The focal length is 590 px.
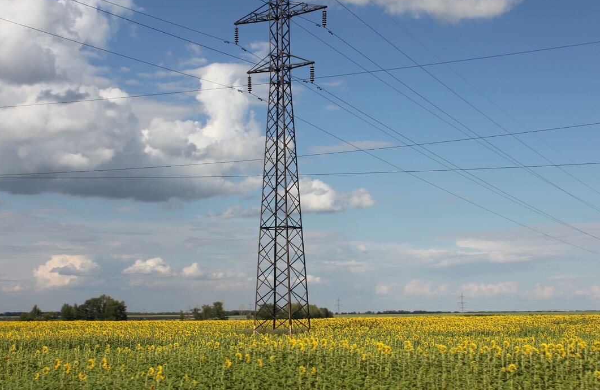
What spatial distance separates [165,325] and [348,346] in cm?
3419

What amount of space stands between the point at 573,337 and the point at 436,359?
24815 millimetres

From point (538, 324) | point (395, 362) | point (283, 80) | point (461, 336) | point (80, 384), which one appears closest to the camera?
point (80, 384)

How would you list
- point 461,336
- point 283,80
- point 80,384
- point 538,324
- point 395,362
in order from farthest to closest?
point 538,324 > point 461,336 > point 283,80 > point 395,362 > point 80,384

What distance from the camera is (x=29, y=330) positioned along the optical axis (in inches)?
1970

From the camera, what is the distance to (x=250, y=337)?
36.3 m

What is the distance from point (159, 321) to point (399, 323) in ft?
85.2

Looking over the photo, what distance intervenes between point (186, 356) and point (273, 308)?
12.2m

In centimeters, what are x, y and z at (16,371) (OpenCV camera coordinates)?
(-1133, 704, 2382)

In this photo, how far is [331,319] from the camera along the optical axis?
67.0m

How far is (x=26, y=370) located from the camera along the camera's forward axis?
2385cm

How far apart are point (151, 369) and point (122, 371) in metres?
1.94

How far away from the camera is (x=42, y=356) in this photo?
27994 millimetres

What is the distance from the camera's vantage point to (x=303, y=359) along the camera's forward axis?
913 inches

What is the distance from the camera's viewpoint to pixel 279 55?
37.5 metres

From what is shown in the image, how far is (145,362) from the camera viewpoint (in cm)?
2410

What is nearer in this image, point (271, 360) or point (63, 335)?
point (271, 360)

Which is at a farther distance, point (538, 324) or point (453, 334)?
point (538, 324)

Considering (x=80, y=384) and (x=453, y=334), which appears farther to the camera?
(x=453, y=334)

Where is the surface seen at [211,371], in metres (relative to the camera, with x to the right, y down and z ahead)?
(-3.11, 6.21, 21.06)

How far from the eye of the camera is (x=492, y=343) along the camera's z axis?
2877 centimetres

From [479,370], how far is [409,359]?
2823 mm

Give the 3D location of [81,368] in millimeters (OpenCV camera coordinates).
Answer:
(-8078, 6431, 22054)
